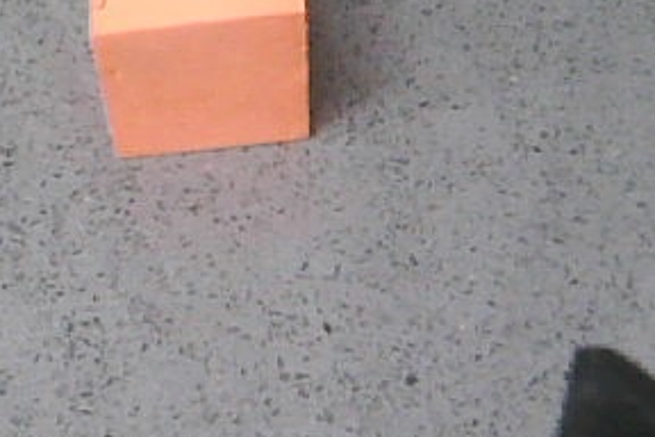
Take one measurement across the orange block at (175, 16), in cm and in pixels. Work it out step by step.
True size ≈ 5.8 cm
Opposite edges: (92, 25), (302, 3)
Apparent size = √((302 − 92)² + (25 − 3)²) = 211 px
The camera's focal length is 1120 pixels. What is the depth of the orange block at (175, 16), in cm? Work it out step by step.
Depth = focal length × true size / apparent size = 1120 × 5.8 / 211 = 30.8 cm
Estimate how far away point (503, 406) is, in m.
0.30
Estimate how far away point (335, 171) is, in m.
0.35
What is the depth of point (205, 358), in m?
0.31
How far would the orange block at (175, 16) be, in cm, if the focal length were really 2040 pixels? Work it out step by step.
Depth = focal length × true size / apparent size = 2040 × 5.8 / 211 = 56.1 cm
